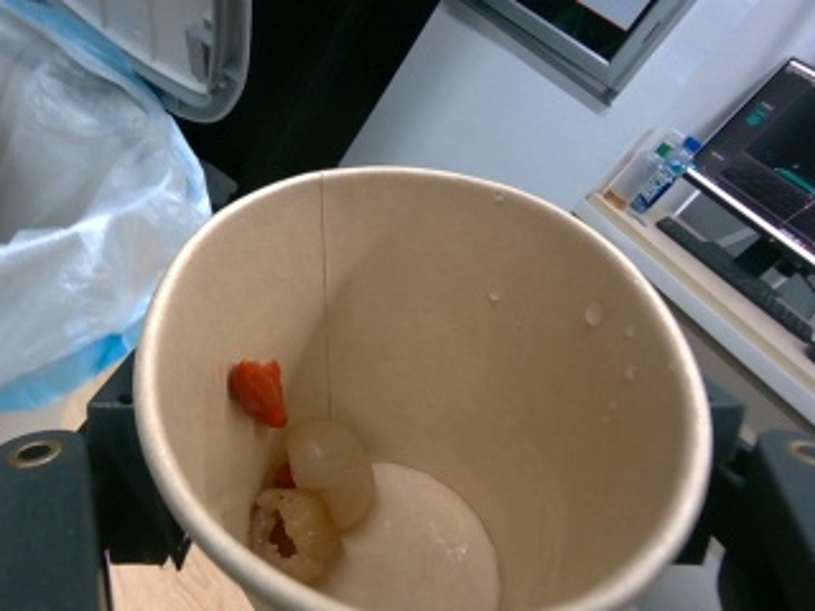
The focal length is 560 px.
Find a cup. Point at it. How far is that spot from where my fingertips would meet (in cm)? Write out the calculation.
Where the fingertips would meet: at (383, 337), depth ≈ 11.2 cm
Cup: at (439, 383), depth ≈ 13.4 cm
Ahead = object depth − fingertip depth = 13.4 − 11.2 = 2.2 cm
Right of the fingertips ≈ 1.5 cm
Down from the fingertips ≈ 1.2 cm
Straight-line distance = √(ahead² + right² + down²) = √(2.2² + 1.5² + 1.2²) = 2.9 cm
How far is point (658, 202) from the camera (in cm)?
155.7
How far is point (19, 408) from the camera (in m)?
0.201
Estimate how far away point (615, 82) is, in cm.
126.6
